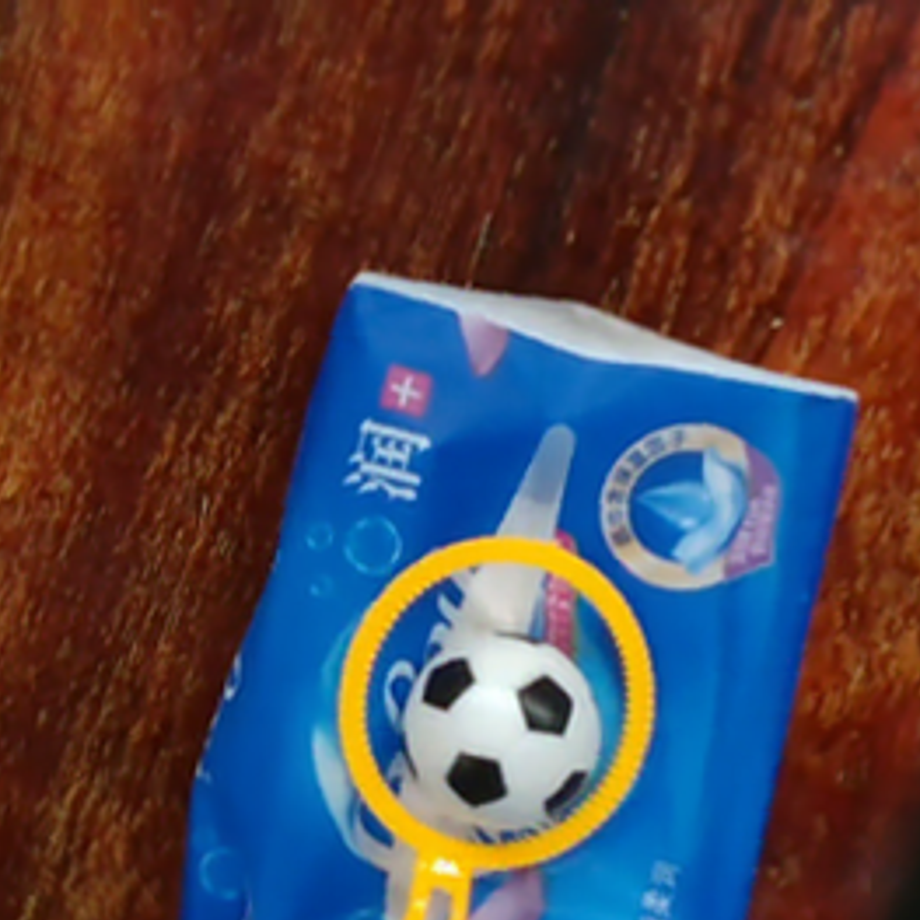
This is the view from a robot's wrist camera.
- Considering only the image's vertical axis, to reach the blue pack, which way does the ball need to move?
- up
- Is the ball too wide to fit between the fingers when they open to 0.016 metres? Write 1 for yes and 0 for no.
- 1
